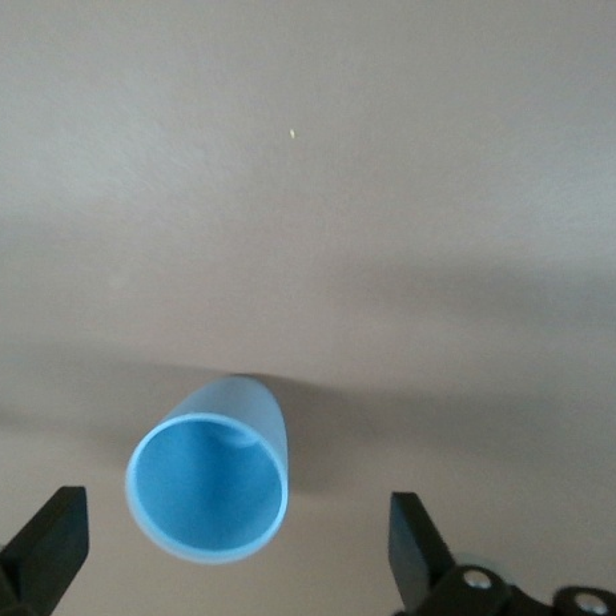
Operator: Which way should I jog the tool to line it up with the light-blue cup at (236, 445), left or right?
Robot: Left.
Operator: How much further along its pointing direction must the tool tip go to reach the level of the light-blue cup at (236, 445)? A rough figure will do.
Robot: 19 cm.
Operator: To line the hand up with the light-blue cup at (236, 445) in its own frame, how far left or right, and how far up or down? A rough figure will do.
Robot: Left: 1 cm, down: 4 cm.
